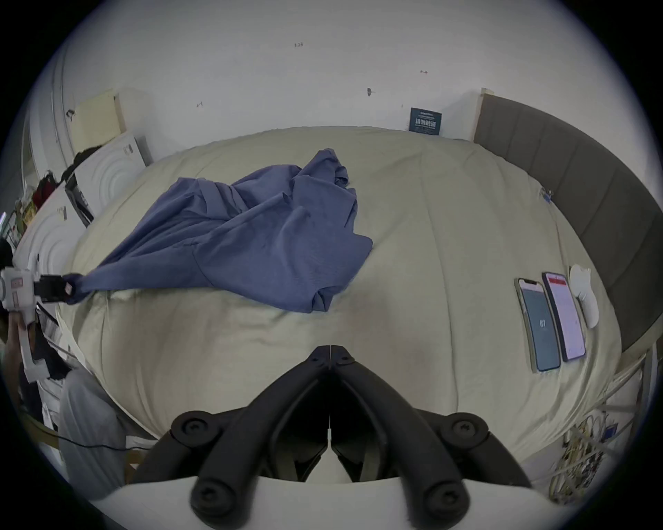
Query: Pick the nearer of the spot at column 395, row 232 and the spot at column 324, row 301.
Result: spot at column 324, row 301
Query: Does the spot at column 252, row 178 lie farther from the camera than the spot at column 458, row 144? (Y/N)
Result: N
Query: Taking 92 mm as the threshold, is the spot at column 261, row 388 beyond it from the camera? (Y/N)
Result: Y
